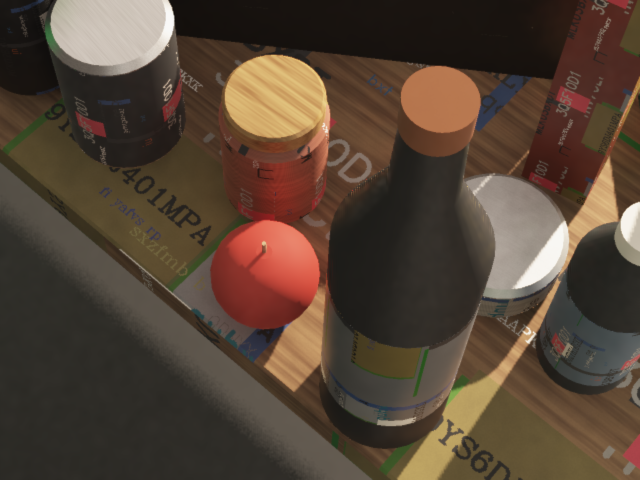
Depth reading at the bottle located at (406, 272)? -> ~53.6 centimeters
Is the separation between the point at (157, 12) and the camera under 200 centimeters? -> yes
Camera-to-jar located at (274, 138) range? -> ~69.5 centimeters
